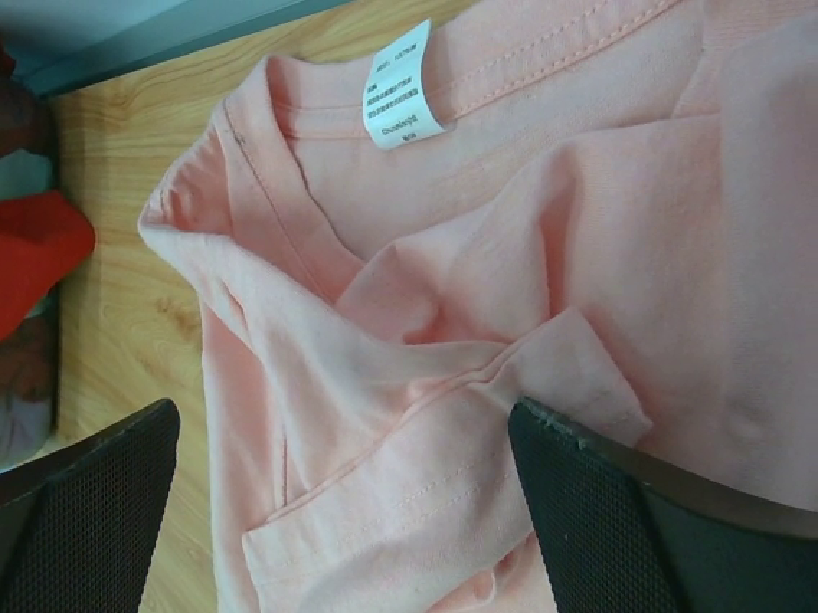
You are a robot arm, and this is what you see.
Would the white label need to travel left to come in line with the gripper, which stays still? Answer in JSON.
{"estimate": true}
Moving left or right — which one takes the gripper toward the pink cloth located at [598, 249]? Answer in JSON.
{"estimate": "right"}
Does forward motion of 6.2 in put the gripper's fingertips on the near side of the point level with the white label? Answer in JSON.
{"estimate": false}
